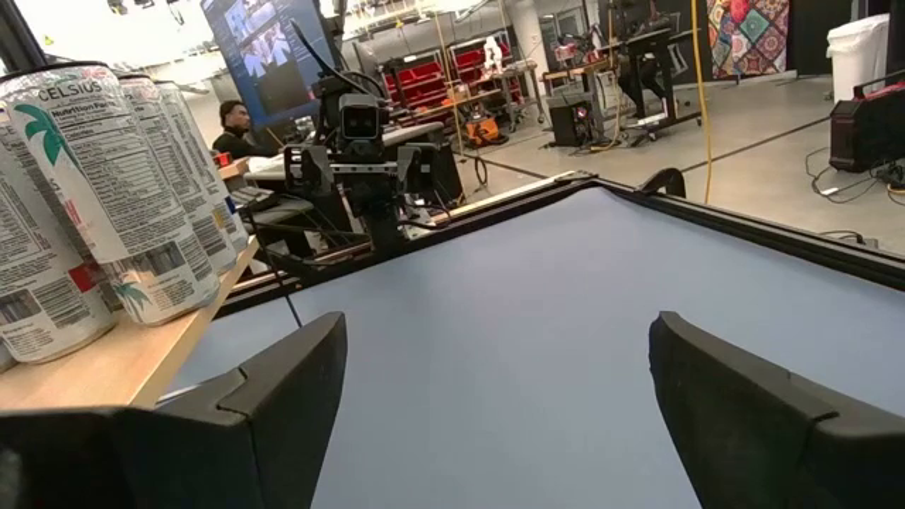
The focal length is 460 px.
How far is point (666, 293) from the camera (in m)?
0.462
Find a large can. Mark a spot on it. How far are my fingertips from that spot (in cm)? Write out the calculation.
Where the fingertips would meet: at (502, 335), depth: about 10.9 cm
Large can: at (74, 118), depth: about 24.7 cm
Forward = object depth - fingertip depth = 24.7 - 10.9 = 13.8 cm
Right of the fingertips: about -21.9 cm
Down from the fingertips: about -9.4 cm
Total distance = sqrt(forward^2 + right^2 + down^2) = sqrt(13.8^2 + (-21.9)^2 + (-9.4)^2) = 27.5 cm
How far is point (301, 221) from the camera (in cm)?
118.0
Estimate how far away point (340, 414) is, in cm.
42.2
